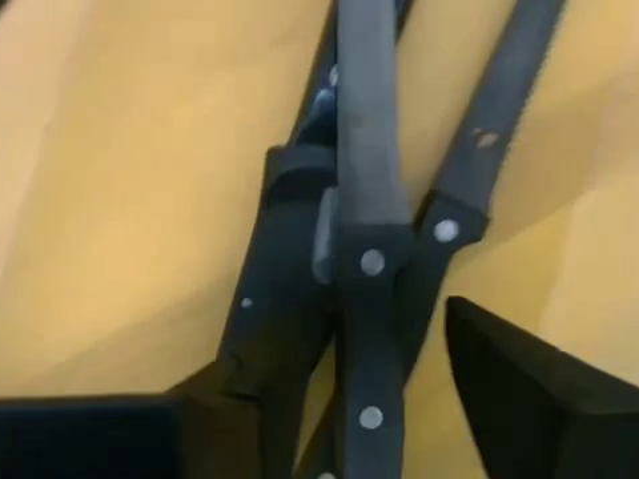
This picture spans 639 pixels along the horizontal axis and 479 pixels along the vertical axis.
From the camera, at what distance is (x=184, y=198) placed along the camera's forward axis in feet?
0.456

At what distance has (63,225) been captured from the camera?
0.140 metres

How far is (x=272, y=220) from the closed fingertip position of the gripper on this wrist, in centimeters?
4.0

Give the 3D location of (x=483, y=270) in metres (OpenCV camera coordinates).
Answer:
(0.053, 0.010, 0.136)

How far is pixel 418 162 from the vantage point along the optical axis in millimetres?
136

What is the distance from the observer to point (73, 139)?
0.140 m

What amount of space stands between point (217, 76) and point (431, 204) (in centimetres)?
8.0

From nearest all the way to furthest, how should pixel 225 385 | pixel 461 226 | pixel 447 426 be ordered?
1. pixel 225 385
2. pixel 461 226
3. pixel 447 426

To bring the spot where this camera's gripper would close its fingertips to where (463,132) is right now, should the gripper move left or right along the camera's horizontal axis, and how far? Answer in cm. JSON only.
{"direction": "right", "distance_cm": 2.4}

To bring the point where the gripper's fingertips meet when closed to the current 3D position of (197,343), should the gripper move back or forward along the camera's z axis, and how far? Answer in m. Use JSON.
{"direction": "forward", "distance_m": 0.029}

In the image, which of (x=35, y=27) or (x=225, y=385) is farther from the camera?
(x=35, y=27)

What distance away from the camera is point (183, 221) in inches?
5.46

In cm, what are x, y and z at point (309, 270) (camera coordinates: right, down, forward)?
(-0.2, 0.9, 11.7)

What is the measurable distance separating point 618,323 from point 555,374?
0.094 metres

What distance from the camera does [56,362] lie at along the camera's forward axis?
5.46 inches

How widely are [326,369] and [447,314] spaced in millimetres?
43

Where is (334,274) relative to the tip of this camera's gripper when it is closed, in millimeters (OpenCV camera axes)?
(-13, -11, 3)

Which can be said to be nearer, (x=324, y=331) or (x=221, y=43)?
(x=324, y=331)

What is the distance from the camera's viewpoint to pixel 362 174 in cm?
11.2

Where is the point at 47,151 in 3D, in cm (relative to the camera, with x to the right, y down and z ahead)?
(-8.5, -2.8, 14.0)

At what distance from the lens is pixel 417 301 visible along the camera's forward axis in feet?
0.375

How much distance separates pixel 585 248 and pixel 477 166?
0.173ft

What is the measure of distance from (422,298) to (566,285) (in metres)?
0.057

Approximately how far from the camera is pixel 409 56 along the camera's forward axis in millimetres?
138

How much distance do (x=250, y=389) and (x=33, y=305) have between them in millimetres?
110

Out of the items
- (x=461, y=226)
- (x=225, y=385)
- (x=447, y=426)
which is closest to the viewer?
(x=225, y=385)

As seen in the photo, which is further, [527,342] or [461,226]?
[461,226]
